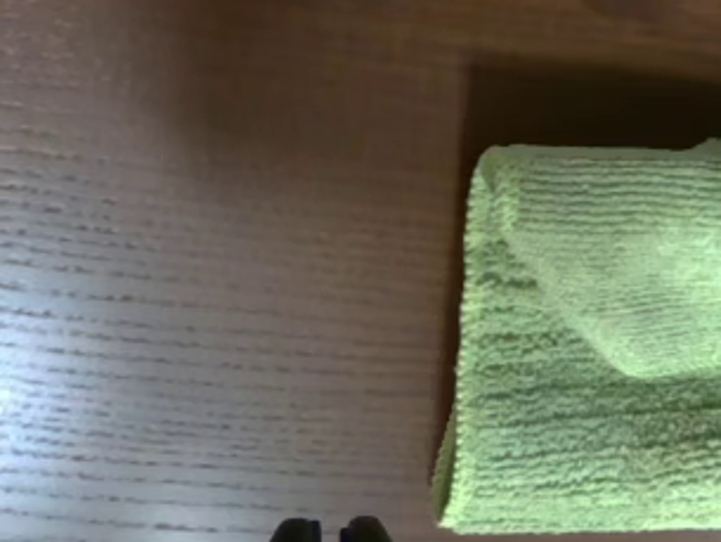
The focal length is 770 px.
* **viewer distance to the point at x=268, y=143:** 0.17 m
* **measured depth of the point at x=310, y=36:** 0.17 m
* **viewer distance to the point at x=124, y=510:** 0.19 m
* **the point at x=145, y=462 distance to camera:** 0.18 m
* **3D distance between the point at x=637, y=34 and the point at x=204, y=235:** 0.11 m
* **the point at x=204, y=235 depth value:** 0.17 m
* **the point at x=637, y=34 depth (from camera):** 0.18 m
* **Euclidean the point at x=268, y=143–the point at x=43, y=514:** 0.11 m
